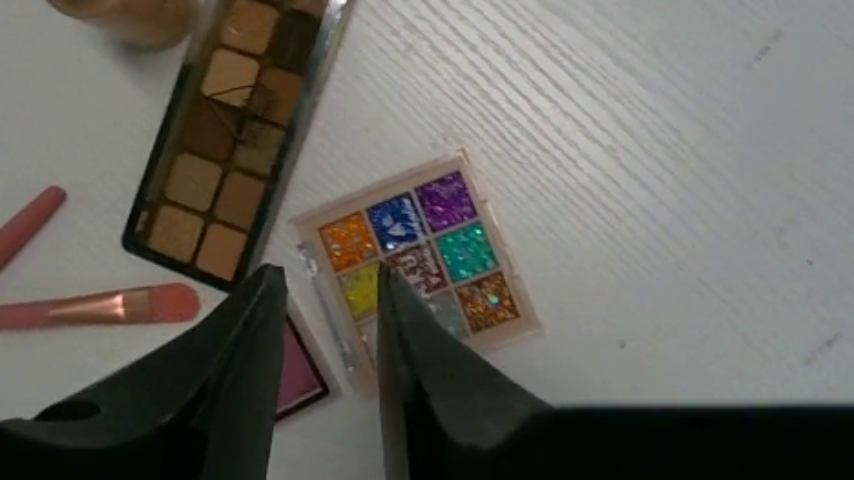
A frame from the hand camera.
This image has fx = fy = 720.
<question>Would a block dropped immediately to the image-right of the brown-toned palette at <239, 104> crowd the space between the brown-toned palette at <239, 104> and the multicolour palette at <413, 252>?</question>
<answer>Yes.</answer>
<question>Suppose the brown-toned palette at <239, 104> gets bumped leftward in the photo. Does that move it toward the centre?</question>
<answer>No.</answer>
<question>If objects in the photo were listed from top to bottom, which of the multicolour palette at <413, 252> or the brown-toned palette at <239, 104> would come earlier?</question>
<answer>The brown-toned palette.</answer>
